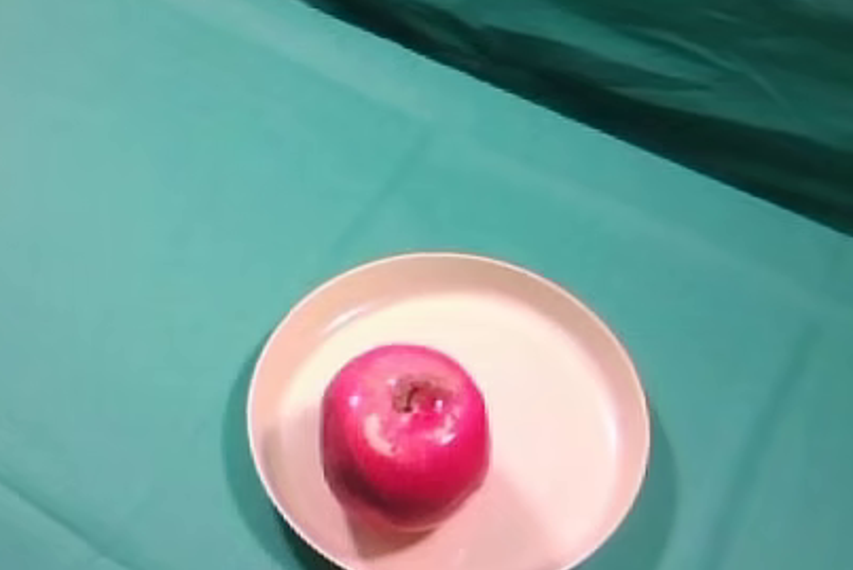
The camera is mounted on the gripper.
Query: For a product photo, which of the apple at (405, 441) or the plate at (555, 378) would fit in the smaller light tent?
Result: the apple
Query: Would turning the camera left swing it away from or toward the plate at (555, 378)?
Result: away from
